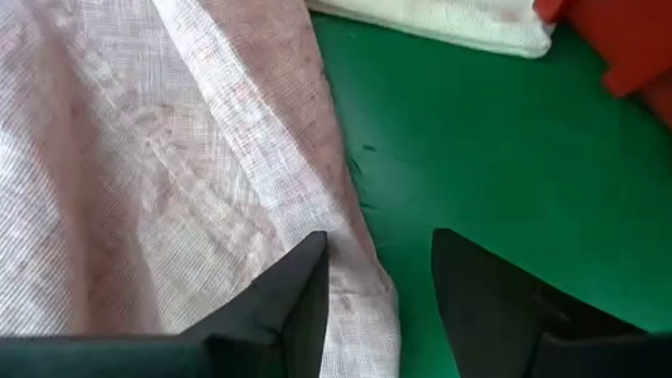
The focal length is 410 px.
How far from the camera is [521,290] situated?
0.07 meters

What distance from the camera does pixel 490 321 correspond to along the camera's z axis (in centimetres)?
7.4

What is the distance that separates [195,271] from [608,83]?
0.477ft

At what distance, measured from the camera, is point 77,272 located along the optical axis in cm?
11.5

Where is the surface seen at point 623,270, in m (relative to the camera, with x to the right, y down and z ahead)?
(0.090, 0.026, 0.127)

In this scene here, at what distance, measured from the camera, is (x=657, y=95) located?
0.400 feet

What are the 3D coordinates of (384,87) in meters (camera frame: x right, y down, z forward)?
(0.017, -0.036, 0.145)

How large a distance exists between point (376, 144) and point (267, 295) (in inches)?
3.26

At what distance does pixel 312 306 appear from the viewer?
3.39 inches

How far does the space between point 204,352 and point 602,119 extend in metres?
0.15

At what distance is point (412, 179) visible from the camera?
139 millimetres

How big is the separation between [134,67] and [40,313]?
8.0 cm

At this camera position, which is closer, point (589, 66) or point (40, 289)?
point (40, 289)

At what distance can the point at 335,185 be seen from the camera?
119mm

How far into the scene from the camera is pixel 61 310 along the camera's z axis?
0.351ft

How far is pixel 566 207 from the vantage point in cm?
13.2

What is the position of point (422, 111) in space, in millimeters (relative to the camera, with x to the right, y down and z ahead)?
(30, -27, 142)

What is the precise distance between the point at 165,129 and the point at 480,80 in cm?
10.8

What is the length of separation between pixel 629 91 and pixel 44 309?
177 millimetres
